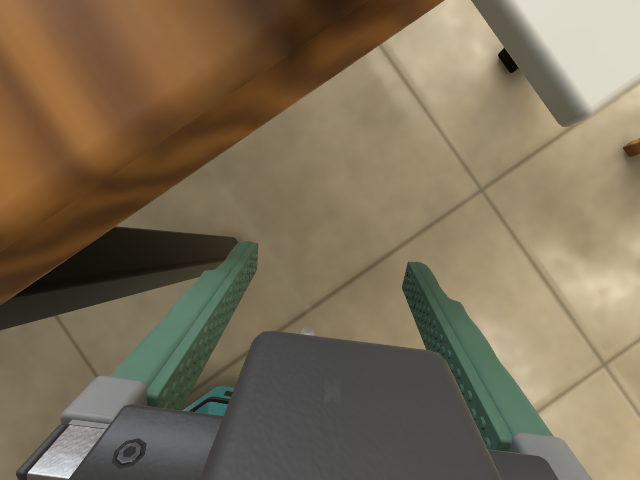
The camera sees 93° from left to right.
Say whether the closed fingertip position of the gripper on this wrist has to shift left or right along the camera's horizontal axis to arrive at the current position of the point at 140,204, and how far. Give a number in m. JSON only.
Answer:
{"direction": "left", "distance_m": 0.090}

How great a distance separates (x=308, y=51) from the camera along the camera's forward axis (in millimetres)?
118

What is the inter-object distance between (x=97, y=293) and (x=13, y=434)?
970mm

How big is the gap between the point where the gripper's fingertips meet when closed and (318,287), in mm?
707

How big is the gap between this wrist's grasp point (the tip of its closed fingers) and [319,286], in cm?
70.7

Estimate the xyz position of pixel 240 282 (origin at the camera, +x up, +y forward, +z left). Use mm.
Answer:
(-19, 134, 35)

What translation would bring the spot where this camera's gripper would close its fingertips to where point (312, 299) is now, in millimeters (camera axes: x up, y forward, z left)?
(-155, 696, 27)

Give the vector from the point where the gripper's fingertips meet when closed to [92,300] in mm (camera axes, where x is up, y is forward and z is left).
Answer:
(-50, 154, 247)

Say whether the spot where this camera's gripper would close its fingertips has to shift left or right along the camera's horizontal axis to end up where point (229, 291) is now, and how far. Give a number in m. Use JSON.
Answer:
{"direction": "left", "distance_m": 0.042}

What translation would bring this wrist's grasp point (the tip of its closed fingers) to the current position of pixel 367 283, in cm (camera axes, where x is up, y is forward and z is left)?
(-11.0, 69.7, -12.9)

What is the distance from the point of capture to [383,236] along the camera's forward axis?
86.7cm

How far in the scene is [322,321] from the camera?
863 mm

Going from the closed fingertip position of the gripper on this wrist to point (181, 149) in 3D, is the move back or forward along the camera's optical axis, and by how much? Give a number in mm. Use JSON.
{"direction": "back", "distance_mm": 45}

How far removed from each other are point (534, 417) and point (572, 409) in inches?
43.77

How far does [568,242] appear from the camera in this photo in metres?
0.87

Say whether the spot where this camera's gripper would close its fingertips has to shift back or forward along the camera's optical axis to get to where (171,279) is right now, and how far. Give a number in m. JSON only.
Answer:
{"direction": "forward", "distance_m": 0.315}

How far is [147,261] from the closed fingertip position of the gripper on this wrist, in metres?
0.30

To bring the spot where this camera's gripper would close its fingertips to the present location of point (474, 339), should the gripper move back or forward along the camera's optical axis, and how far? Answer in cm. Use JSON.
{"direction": "back", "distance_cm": 6.3}

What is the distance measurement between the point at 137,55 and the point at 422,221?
84.0 centimetres

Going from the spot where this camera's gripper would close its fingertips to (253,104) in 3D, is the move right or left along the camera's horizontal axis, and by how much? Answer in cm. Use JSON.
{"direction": "left", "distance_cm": 3.4}
